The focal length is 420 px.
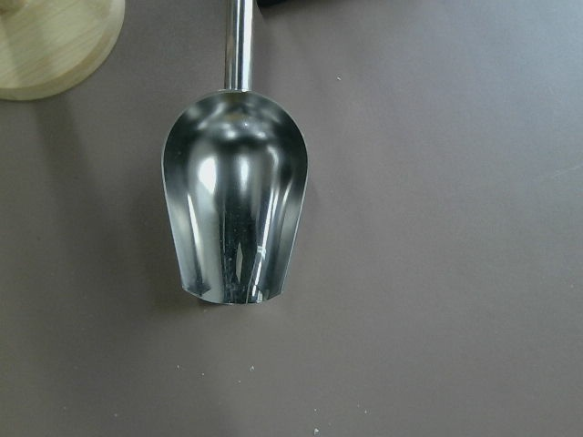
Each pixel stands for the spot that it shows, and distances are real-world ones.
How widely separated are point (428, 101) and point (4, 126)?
32.4cm

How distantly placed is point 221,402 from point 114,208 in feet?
0.533

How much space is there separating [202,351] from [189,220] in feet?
0.321

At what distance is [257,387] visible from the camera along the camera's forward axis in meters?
0.305

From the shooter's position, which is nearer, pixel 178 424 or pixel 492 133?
pixel 178 424

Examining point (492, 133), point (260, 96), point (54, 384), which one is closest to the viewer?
point (260, 96)

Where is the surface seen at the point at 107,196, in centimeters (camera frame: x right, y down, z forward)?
(-13.8, -1.6, 31.3)

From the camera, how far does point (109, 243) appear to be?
0.310 m

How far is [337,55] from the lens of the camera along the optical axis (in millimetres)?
331

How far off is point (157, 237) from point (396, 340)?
0.194 m

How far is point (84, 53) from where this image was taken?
1.027 feet

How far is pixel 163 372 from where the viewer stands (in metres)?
0.303

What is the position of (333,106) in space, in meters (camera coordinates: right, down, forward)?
(0.032, -0.086, 0.327)

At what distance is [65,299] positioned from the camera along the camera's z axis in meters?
0.304

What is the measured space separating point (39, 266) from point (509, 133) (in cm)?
37.0

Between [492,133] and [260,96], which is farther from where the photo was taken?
[492,133]

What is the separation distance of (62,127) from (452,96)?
0.986ft

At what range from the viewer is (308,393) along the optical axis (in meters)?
0.306

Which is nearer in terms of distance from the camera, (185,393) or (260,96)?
(260,96)

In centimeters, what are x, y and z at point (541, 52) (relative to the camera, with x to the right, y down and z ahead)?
(20.1, -13.4, 33.9)

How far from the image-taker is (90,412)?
0.978 ft

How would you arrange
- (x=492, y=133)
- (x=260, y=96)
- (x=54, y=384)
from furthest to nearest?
(x=492, y=133) → (x=54, y=384) → (x=260, y=96)

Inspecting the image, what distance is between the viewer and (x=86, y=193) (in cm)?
31.2
